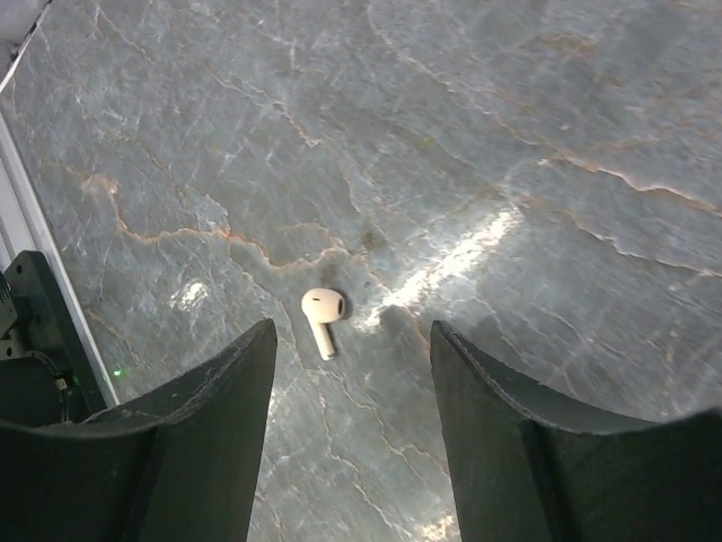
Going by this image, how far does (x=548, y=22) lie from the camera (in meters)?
0.163

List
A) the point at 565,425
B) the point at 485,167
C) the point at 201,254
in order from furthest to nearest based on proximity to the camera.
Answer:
the point at 201,254 → the point at 485,167 → the point at 565,425

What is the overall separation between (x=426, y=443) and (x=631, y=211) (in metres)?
0.115

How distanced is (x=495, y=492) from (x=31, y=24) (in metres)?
0.433

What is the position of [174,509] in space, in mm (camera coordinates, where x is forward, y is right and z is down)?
(67, -28, 37)

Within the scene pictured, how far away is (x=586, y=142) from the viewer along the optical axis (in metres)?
0.156

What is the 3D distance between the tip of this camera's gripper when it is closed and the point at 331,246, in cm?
6.2

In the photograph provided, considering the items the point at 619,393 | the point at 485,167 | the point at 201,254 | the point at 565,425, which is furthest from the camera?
the point at 201,254

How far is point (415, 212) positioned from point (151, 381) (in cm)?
17.9

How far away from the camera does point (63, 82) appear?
0.966ft

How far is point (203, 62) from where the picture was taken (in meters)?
0.238

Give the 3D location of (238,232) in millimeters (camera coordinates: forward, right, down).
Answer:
(225, -61, -20)

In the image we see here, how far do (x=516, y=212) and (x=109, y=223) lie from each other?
9.32 inches

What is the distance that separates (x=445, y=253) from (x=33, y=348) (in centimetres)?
27.6

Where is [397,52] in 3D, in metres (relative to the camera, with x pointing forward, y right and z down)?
(0.189, 0.017, -0.094)

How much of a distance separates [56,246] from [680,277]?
13.52 inches

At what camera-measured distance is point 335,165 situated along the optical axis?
0.201 m

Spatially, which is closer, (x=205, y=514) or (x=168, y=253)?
(x=205, y=514)

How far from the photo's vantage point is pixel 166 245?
24.7 centimetres

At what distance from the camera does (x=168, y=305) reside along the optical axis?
24.5cm

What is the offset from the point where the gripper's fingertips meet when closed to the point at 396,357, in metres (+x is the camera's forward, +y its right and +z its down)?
(0.037, 0.018, 0.015)

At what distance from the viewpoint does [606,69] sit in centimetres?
15.4

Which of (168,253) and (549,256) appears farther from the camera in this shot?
(168,253)

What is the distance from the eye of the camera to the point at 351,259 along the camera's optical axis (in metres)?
0.196

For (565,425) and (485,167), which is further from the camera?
(485,167)

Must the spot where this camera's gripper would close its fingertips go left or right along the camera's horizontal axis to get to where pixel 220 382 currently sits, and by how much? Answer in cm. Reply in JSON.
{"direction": "left", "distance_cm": 2.7}

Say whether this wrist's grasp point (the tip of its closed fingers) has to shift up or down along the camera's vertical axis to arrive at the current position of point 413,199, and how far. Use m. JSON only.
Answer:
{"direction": "up", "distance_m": 0.051}
